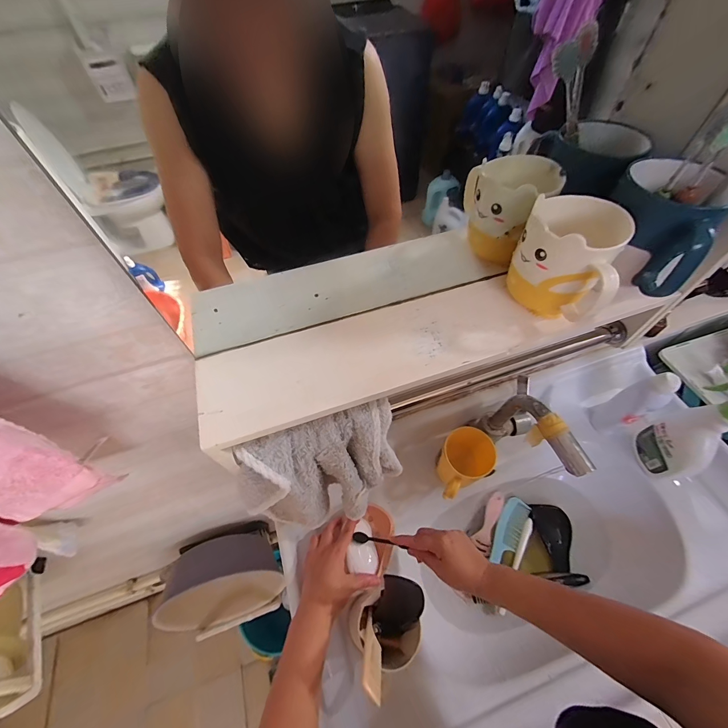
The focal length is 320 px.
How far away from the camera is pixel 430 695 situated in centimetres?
45.0

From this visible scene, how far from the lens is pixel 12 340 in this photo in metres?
0.23

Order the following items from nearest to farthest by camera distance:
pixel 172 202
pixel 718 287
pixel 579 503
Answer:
pixel 718 287, pixel 172 202, pixel 579 503

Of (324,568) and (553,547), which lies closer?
(324,568)

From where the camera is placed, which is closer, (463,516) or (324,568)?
(324,568)

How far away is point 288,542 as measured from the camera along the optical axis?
1.718 ft

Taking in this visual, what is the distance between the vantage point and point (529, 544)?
0.63 metres

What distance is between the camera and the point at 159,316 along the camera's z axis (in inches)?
10.15

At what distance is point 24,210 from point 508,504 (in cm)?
79.2

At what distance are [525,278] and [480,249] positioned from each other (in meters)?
0.08

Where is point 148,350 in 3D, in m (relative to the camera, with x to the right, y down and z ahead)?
(-0.192, -0.012, 0.285)

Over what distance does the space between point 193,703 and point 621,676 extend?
4.300 ft

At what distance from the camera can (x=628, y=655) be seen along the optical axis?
318mm

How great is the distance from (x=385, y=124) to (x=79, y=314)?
58.4cm

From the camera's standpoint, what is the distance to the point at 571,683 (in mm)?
429

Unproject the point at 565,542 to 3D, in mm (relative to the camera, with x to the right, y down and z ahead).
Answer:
(395, 351, 627)

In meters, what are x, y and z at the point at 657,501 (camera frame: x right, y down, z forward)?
(0.543, 0.255, 0.590)

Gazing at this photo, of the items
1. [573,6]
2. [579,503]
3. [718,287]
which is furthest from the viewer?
[573,6]

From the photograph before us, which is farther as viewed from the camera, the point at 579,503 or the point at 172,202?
the point at 579,503

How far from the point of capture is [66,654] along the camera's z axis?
109.3 centimetres

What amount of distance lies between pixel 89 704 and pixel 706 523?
1.81 m

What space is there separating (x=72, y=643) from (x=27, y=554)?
1.34 metres

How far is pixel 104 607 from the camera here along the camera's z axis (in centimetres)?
82.3
